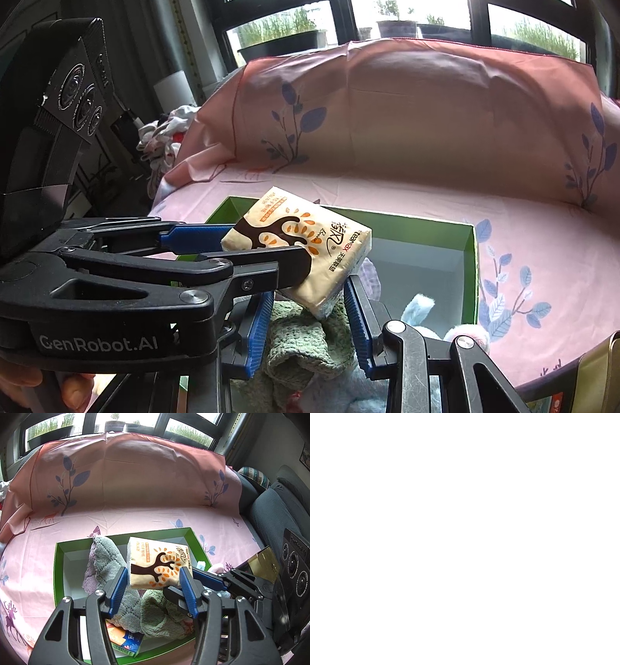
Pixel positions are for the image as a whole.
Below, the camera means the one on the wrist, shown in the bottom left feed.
[INFO] the pink sheet at (136, 517)/the point at (92, 573) farther from lens: The pink sheet at (136, 517).
[INFO] the green towel at (159, 614) or the grey knit cloth at (105, 560) farther away: The grey knit cloth.
[INFO] the cream tissue pack at (159, 566) camera range: 0.12 meters.
[INFO] the green box at (58, 568)/the point at (201, 555) farther from lens: The point at (201, 555).
[INFO] depth to the point at (204, 478): 0.42 meters.
[INFO] the point at (201, 455) camera range: 0.38 meters.
